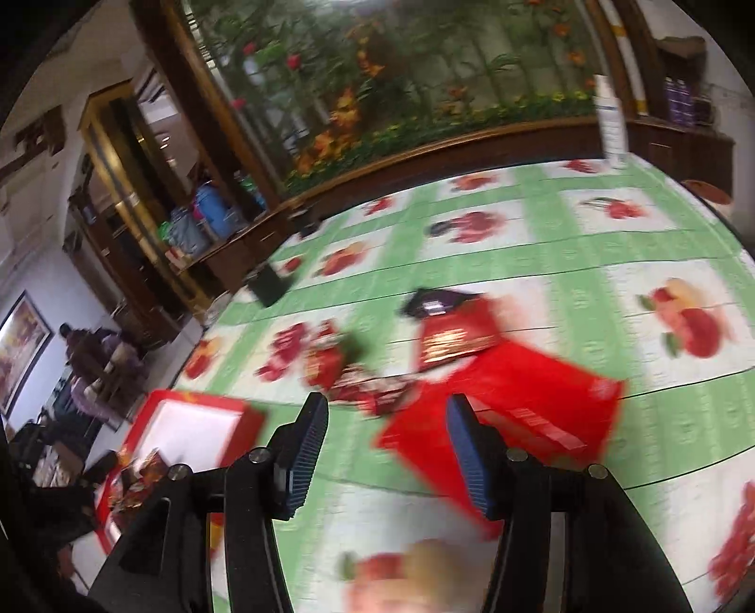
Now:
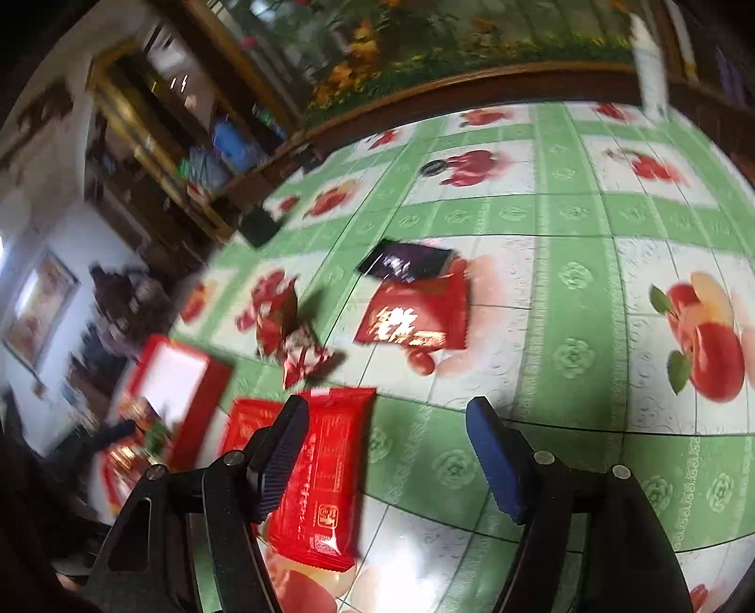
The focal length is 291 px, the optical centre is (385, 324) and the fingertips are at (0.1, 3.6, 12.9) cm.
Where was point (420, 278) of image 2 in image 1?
[461, 313]
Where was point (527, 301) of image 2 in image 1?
[550, 322]
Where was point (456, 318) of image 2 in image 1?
[500, 340]
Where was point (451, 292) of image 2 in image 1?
[494, 320]
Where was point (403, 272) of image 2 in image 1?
[446, 311]
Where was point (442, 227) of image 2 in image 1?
[464, 276]
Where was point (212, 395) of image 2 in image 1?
[248, 441]
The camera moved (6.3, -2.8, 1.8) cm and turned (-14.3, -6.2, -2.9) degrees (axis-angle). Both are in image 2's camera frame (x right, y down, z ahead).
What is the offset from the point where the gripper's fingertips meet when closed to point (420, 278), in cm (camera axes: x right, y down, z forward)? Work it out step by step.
Same point in image 1: (461, 313)
Lens distortion: small
Without the rotation = (461, 313) rotated by (14.3, 6.2, 2.9) degrees = (502, 241)
Shift in x = 502 - 420 = 82 px
Pixels from centre = 502 - 385 = 117 px
Depth = (focal length * move right - pixels from centre * move ahead) / shift = (291 * 6.3 - 117 * 1.8) / 82 = (1833.3 - 210.6) / 82 = 1622.7 / 82 = 19.8 cm
Right of the camera = (x - centre x) * depth / focal length = (420 - 385) * 19.8 / 291 = 2.4 cm
Down from the camera = (y - centre y) * depth / focal length = (278 - 324) * 19.8 / 291 = -3.1 cm
From the fingertips = (right, down, depth) - fingertips = (2.4, -3.1, 19.8) - (0.1, 3.6, 12.9) = (2.3, -6.7, 6.9) cm
Between the fingers? no
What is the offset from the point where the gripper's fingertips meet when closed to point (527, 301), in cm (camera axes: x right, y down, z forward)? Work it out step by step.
Same point in image 1: (550, 322)
Lens distortion: too large to triangulate
Estimated depth: about 15.8 cm
Right of the camera: about 8.4 cm
Down from the camera: about -1.4 cm
From the fingertips = (right, down, depth) - fingertips = (8.4, -1.4, 15.8) - (0.1, 3.6, 12.9) = (8.3, -5.0, 2.9) cm
Between the fingers? no
